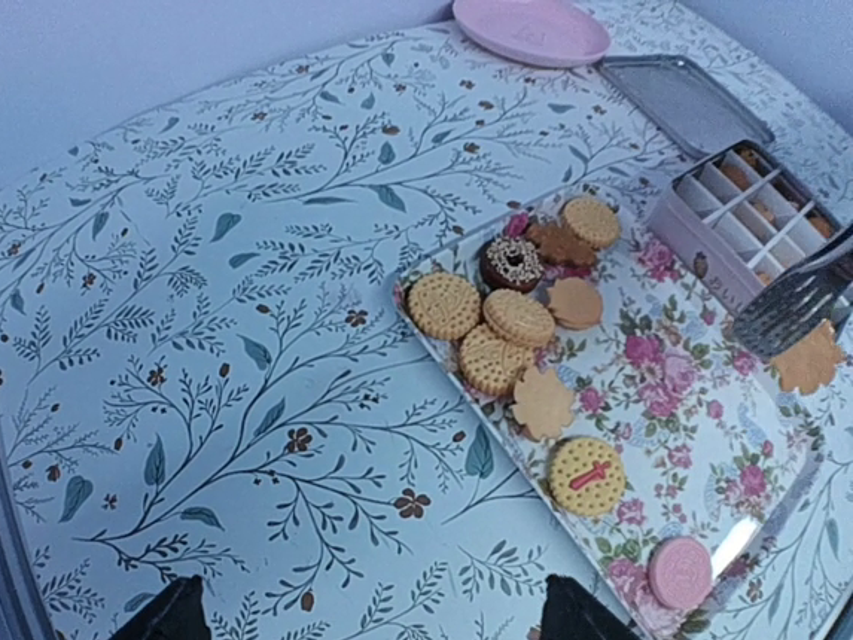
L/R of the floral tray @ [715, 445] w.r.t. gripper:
right
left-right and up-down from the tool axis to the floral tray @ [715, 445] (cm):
right: 22.9 / down: 9.2
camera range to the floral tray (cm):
28.3
